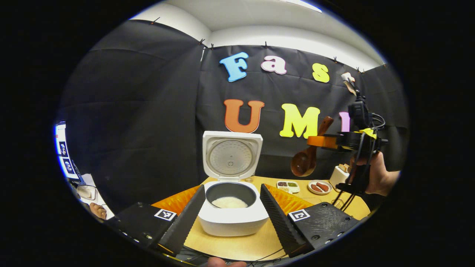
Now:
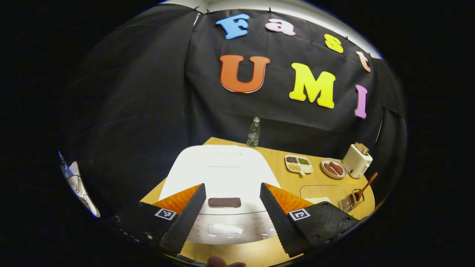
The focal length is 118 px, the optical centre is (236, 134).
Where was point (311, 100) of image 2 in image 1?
[298, 135]
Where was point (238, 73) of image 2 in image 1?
[239, 117]
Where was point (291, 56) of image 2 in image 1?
[282, 97]
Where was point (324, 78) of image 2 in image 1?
[310, 113]
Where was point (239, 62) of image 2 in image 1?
[239, 106]
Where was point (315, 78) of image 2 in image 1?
[301, 115]
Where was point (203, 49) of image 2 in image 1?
[209, 92]
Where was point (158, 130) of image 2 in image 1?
[173, 161]
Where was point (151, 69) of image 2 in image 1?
[168, 109]
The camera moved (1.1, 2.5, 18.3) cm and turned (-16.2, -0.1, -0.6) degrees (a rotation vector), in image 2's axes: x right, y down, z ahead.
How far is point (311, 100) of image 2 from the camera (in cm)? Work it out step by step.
Same point in image 1: (298, 135)
Lens distortion: too large to triangulate
Depth by eye ≈ 58.2 cm
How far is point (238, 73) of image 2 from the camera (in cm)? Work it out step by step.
Same point in image 1: (239, 117)
Lens distortion: too large to triangulate
Depth by eye ≈ 61.0 cm
